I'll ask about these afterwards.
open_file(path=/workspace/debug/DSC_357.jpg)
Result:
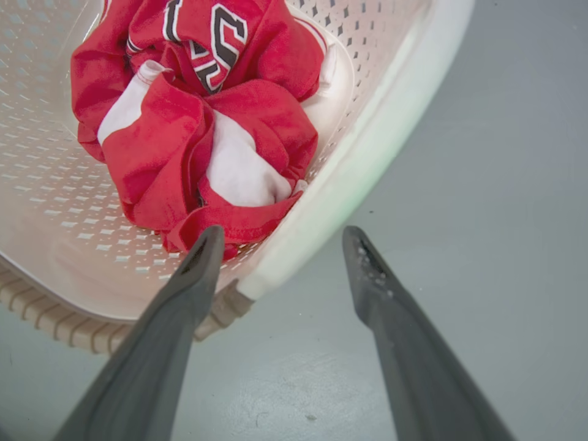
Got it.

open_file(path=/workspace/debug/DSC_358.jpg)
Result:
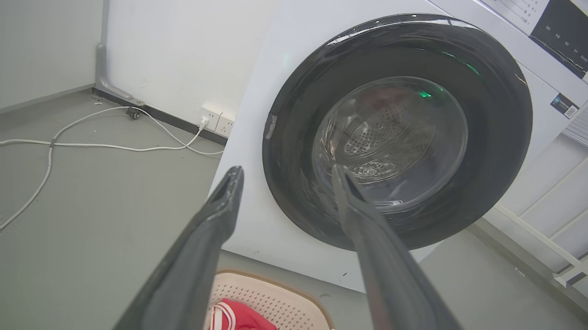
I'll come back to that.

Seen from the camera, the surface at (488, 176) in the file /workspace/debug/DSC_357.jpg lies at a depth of 291 mm.
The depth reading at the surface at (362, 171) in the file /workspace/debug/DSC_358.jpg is 530 mm.
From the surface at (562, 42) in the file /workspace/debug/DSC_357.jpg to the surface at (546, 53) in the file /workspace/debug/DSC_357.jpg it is 20 mm.
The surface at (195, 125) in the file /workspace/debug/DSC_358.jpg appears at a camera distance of 1139 mm.
